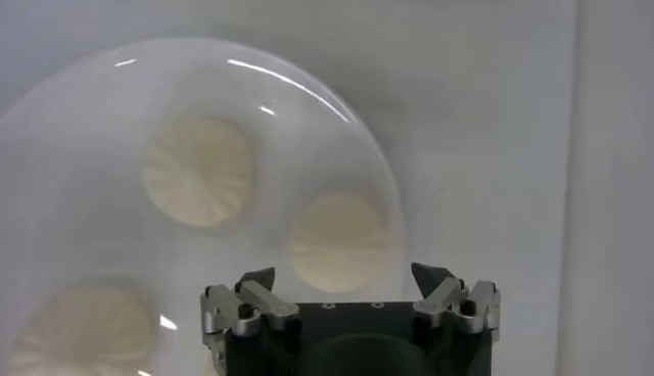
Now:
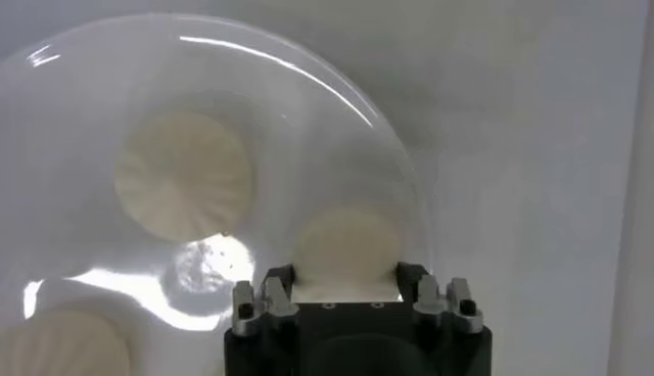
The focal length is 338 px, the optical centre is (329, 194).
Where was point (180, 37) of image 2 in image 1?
[194, 57]
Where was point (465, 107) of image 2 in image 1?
[428, 116]
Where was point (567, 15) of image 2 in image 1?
[508, 42]
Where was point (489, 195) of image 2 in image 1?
[451, 188]
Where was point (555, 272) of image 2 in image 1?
[508, 253]
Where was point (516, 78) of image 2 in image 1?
[470, 92]
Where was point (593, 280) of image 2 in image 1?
[540, 260]
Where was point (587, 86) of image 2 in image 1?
[527, 99]
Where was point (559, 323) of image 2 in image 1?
[513, 297]
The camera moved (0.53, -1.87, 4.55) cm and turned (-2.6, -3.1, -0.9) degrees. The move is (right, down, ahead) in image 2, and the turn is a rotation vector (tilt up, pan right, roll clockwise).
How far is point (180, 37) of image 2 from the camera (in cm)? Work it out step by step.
Same point in image 1: (194, 57)
Lens distortion: small
Without the rotation = (194, 57) rotated by (2.6, 3.1, 0.9) degrees = (215, 40)
Parallax in x = 215 - 180 = 35 px
Pixels from centre = 215 - 329 = -114 px
Depth = (focal length * move right - pixels from centre * move ahead) / parallax = (338 * 0.53 - (-114) * 4.55) / 35 = (179.14 - (-518.7)) / 35 = 697.84 / 35 = 19.9 cm
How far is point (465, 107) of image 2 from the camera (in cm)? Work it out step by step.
Same point in image 1: (428, 116)
Lens distortion: small
Without the rotation = (428, 116) rotated by (2.6, 3.1, 0.9) degrees = (451, 100)
Parallax in x = 451 - 465 = -14 px
Pixels from centre = 451 - 329 = 122 px
Depth = (focal length * move right - pixels from centre * move ahead) / parallax = (338 * 0.53 - 122 * 4.55) / (-14) = (179.14 - 555.1) / (-14) = -375.96 / (-14) = 26.9 cm
